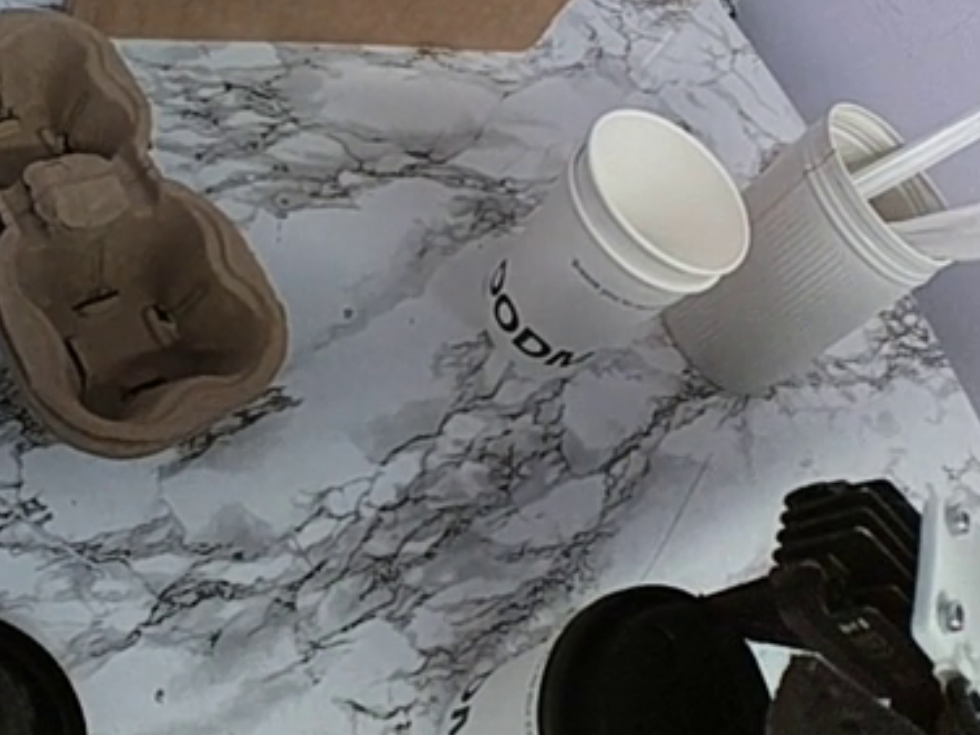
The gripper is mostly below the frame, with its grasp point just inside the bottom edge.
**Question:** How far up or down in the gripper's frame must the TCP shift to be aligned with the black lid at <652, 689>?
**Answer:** Down 135 mm

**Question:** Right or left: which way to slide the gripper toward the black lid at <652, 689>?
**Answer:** Right

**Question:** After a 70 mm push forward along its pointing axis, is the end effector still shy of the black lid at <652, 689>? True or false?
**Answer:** True

